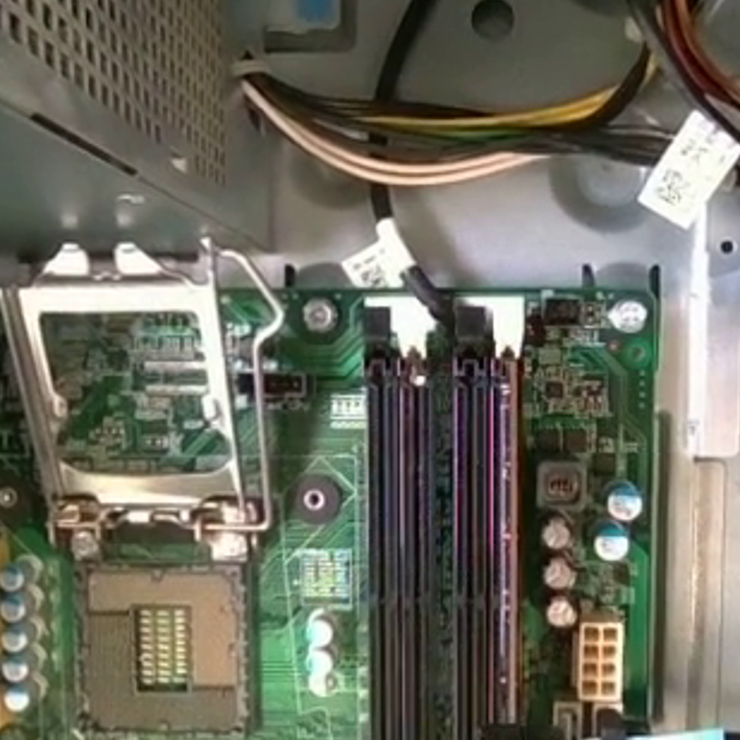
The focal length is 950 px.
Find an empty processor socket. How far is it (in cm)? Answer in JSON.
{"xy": [164, 654], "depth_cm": 23.1}
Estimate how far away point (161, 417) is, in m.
0.226
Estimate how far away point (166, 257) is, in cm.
19.9
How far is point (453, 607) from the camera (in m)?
0.223
